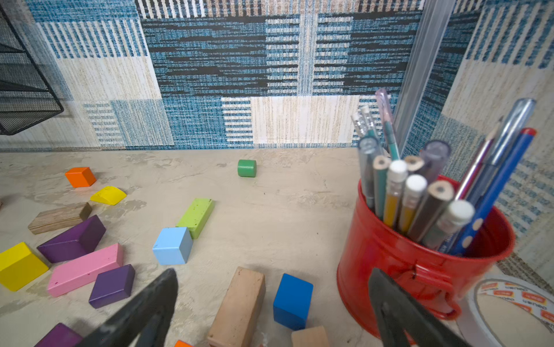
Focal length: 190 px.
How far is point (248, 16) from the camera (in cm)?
38.3
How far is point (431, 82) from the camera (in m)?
0.39
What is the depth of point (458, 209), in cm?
7.1
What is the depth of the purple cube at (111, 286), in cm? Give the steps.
True size ≈ 3.3 cm
Edges: (106, 271), (117, 301)
Size in the image = sqrt((117 - 106)^2 + (301 - 271)^2) = 32 px
Distance = focal length * true size / size in the image = 190 * 3.3 / 32 = 19.6 cm
